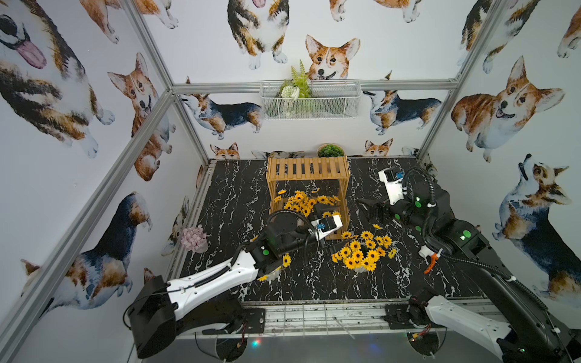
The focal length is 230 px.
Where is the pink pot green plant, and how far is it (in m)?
(327, 150), 1.112 m
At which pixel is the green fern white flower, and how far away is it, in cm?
(296, 88), 82.8 cm
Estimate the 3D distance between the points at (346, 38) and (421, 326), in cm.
102.3
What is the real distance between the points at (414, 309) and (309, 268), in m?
0.369
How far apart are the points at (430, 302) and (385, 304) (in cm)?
18.9
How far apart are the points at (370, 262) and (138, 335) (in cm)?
60.6
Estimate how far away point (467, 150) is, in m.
0.944
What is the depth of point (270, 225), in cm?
53.0
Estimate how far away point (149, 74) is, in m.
0.827
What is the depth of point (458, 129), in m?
0.990
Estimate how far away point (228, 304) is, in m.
0.646
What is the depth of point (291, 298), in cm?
80.0
